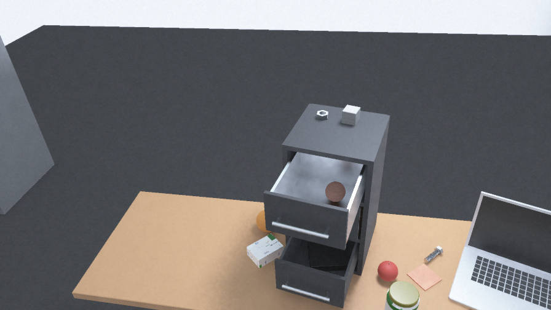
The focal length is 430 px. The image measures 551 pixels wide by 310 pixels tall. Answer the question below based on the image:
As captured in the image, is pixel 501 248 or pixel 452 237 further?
pixel 452 237

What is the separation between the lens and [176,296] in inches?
52.97

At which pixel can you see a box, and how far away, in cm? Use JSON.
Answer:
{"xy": [265, 250], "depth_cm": 143.0}

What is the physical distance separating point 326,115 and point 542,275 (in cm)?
84.1

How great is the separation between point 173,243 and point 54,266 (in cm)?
138.1

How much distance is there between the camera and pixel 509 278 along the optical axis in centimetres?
133.0

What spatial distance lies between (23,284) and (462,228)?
230.3 cm

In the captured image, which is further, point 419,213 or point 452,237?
point 419,213

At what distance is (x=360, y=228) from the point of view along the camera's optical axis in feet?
4.36

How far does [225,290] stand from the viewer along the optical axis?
1.36m

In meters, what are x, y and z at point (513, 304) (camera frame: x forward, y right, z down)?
(1.257, 0.699, 0.439)

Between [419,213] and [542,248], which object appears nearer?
[542,248]

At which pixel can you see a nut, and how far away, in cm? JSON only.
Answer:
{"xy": [322, 115], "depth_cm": 128.8}

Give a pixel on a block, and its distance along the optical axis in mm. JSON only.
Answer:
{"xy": [350, 115], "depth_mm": 1249}

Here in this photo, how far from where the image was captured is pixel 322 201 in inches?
47.77

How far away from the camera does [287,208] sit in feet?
3.47

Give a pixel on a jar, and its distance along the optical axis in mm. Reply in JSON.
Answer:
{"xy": [402, 296], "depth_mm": 1147}

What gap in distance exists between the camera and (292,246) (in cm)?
138.7

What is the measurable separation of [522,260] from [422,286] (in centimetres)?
33.6

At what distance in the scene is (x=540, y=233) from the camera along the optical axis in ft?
4.27

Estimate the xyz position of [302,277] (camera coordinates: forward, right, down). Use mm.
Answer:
(1255, 78, 359)
